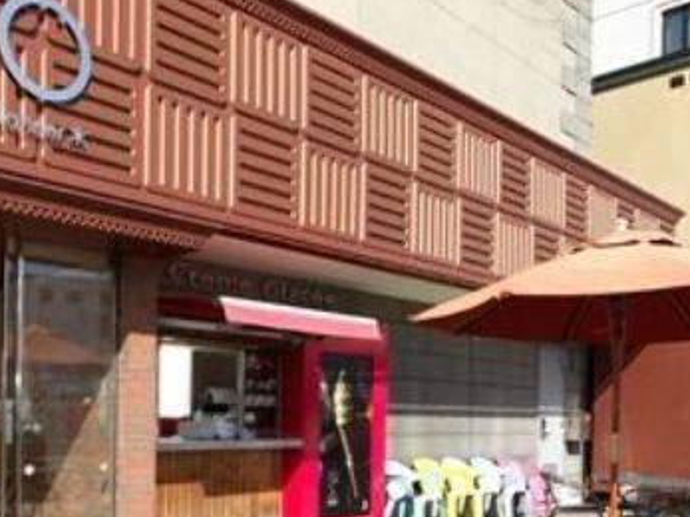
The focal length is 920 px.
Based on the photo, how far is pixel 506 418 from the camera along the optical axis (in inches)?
577

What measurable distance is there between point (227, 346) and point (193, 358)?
44 cm

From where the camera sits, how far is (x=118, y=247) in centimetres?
766

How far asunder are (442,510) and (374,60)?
564cm

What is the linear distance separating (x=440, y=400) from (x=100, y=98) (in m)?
7.67

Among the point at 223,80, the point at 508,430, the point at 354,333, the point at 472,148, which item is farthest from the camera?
the point at 508,430

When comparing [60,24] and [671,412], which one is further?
[671,412]

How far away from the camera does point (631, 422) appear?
623 inches

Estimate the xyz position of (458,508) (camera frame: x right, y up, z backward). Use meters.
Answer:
(1.46, -3.27, -12.15)

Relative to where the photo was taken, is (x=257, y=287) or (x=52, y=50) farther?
(x=257, y=287)

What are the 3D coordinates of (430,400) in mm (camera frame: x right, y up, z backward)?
(1156, -1978, -12868)

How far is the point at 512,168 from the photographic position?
1311 cm

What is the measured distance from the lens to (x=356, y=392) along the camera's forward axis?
1063cm

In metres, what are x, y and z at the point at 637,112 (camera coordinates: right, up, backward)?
(6.83, 3.43, -23.02)

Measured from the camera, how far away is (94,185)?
265 inches

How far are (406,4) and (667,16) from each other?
19.5 meters

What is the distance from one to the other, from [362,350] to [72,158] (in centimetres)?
506

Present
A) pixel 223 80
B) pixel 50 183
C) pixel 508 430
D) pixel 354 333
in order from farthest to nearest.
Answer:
pixel 508 430, pixel 354 333, pixel 223 80, pixel 50 183

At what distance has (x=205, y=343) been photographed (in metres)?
9.56

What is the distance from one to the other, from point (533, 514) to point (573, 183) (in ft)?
16.5

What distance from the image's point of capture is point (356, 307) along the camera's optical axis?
11587mm

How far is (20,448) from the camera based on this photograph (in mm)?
6946

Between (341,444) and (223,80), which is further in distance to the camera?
(341,444)
